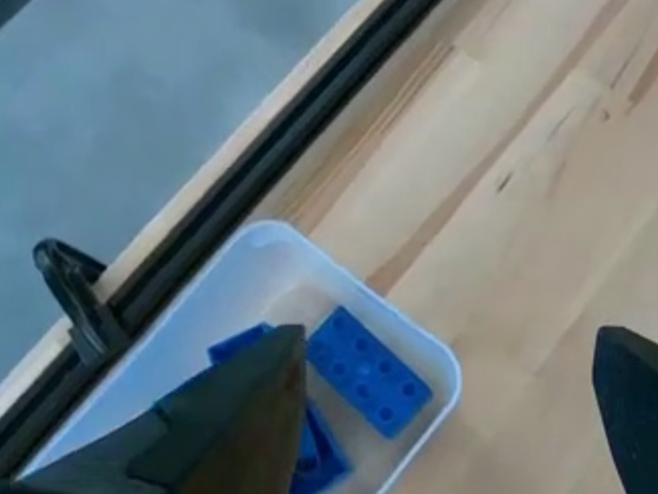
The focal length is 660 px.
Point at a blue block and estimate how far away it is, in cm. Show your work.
Location: (368, 374)
Edge pixels: (321, 327), (412, 418)
Size in pixels = √((412 − 321)² + (418 − 327)²) = 129 px
Physical size ≈ 6.5 cm
Depth = focal length × physical size / size in pixels = 660 × 6.5 / 129 = 33.3 cm
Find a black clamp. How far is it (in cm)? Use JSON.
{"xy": [67, 267], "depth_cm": 35.3}
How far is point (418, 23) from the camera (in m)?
0.42
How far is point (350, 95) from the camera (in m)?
0.41
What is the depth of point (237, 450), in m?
0.07
